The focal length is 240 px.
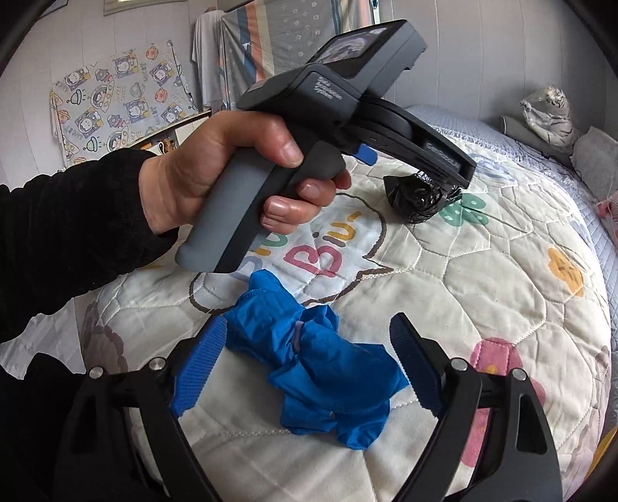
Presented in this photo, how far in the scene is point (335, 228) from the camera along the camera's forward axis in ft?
0.727

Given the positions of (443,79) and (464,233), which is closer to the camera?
(464,233)

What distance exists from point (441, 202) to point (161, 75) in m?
2.970

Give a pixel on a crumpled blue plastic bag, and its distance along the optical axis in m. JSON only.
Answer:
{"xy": [321, 371], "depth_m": 0.100}

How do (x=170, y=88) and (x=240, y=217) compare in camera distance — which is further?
(x=170, y=88)

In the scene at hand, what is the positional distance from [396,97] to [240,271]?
7.466ft

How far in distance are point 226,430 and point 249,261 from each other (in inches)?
5.26

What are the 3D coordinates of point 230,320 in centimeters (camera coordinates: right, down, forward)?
(-4.3, 3.8, 12.2)

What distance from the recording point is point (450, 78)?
1333 mm

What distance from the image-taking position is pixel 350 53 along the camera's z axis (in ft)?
0.338

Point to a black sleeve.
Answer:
[70,232]

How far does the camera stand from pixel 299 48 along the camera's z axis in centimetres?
140.6

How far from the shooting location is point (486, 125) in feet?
4.056

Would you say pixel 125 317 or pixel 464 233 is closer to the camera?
pixel 125 317

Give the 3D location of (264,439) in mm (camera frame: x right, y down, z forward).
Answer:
(-22, 94, 90)

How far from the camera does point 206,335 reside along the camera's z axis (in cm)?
9.0

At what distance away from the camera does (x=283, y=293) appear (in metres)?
0.136

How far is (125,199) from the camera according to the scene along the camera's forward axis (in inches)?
4.86

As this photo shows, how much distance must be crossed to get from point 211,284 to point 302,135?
13.1 cm
